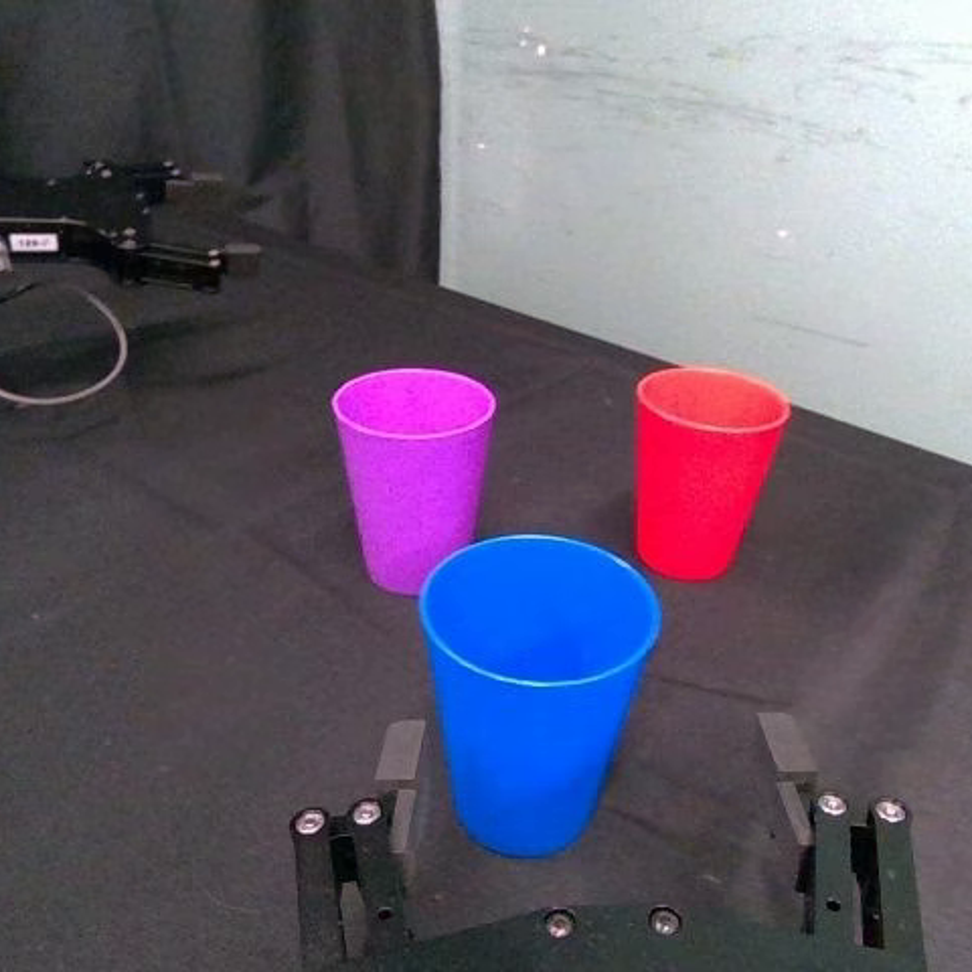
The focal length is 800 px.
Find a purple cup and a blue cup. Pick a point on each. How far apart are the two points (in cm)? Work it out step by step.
Purple cup: at (416, 476), depth ≈ 30.0 cm
Blue cup: at (539, 691), depth ≈ 18.8 cm
Difference in the image plane ≈ 7.1 cm
Depth difference = 30.0 - 18.8 = 11.2 cm
Total distance = sqrt(difference in the image plane^2 + depth difference^2) = sqrt(7.1^2 + 11.2^2) = 13.3 cm
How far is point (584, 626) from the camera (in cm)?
24.7
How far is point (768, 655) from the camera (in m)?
0.33
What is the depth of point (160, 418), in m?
0.46
